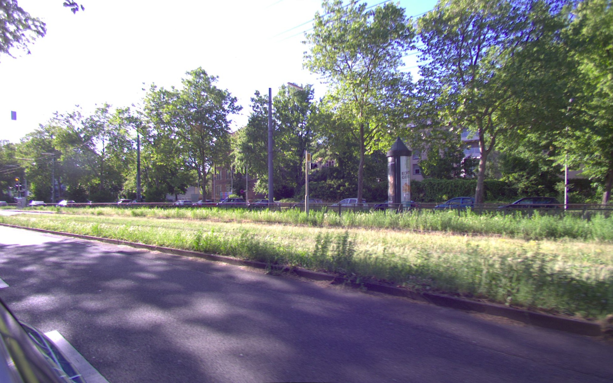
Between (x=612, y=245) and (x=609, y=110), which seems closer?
(x=612, y=245)

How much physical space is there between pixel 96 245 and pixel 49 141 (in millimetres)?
66186

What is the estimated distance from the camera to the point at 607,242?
26.4 ft

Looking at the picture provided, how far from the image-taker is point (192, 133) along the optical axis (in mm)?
38827

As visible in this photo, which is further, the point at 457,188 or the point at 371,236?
the point at 457,188

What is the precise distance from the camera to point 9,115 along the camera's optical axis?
51.9ft

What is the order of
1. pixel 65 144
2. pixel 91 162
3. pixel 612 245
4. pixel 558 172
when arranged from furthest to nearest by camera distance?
pixel 91 162
pixel 65 144
pixel 558 172
pixel 612 245

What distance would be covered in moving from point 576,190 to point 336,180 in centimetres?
2708

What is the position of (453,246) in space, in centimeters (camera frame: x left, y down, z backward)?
(-367, 132, -772)

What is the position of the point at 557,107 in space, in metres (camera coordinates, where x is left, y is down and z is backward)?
(-13.63, -4.32, -16.95)

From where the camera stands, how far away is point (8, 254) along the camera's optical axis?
28.6 ft

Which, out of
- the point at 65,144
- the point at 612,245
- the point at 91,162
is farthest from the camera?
the point at 91,162

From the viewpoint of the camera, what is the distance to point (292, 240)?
966cm

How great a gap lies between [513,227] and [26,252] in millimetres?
14045

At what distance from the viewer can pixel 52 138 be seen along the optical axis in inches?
2426

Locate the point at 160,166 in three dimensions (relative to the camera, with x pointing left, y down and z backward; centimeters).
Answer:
(1839, -306, -4145)

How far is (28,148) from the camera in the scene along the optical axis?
66.4 meters

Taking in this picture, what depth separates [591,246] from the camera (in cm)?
721

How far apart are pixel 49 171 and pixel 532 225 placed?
278 ft

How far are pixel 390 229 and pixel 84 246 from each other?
10013 millimetres

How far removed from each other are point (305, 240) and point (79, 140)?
56.4 m

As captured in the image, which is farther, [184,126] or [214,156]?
[184,126]

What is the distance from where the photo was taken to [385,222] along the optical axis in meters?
12.0
